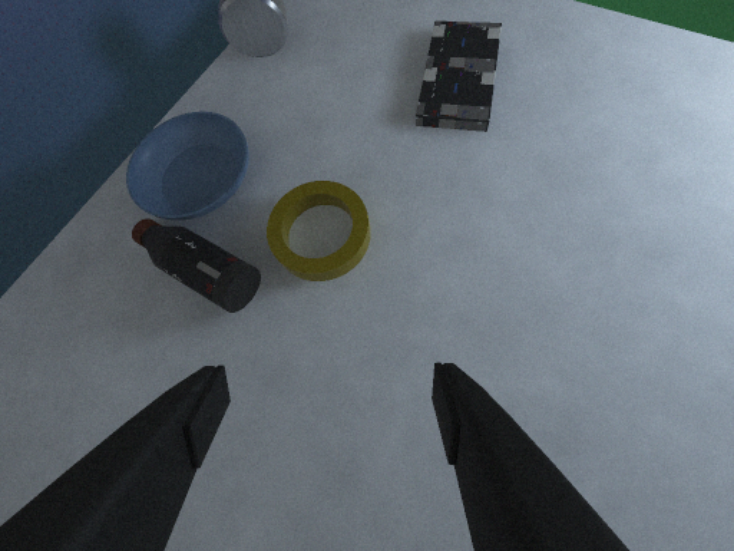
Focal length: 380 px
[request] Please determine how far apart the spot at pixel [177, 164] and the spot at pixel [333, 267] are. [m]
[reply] ~0.254 m
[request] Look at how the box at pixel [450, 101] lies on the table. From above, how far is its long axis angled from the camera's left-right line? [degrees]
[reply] ~78°
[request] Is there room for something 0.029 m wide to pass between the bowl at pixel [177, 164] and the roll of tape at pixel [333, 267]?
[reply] yep
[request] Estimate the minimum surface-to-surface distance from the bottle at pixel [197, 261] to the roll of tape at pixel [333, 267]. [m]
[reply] ~0.021 m
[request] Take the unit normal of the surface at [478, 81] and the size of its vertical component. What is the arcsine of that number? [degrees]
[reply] ~90°
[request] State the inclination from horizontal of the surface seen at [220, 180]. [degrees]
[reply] ~0°
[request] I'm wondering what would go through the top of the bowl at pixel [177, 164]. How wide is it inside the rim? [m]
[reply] ~0.138 m
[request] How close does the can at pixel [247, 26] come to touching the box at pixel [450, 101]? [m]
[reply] ~0.185 m
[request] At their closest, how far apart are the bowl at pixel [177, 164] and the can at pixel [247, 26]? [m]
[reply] ~0.118 m
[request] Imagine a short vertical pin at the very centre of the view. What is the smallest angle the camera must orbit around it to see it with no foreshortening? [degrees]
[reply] ~69°
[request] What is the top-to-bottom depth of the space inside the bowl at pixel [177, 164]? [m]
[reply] ~0.028 m
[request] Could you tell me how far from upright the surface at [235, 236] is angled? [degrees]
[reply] ~90°
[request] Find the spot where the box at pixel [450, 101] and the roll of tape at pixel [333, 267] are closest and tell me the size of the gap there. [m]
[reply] ~0.122 m
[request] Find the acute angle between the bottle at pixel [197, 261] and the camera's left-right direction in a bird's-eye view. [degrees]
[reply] ~31°
